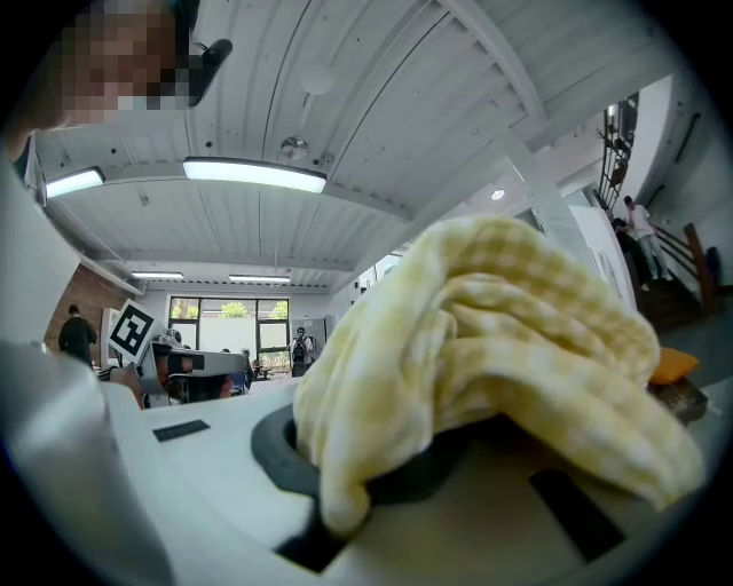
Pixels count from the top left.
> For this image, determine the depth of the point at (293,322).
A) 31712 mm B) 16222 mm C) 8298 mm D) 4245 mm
D
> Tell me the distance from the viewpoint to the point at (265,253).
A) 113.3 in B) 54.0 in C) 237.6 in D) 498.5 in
A
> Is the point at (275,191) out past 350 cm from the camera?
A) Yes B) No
B
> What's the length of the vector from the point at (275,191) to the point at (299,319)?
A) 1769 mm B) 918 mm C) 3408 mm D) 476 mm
C
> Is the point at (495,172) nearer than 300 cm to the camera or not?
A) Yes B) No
A
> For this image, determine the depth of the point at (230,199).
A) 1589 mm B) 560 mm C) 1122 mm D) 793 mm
A
